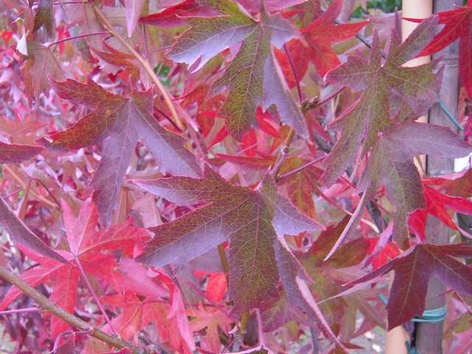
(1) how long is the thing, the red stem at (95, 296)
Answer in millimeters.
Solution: I'd put the red stem at (95, 296) at 70 mm.
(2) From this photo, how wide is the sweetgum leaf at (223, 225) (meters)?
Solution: About 0.128 m, judging by the image.
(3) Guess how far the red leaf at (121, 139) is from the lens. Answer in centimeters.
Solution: That's 51.8 cm.
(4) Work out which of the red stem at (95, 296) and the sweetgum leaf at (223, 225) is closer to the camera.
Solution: That would be the sweetgum leaf.
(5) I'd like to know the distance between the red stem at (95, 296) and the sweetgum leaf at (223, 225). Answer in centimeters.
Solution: That's roughly 14.0 cm.
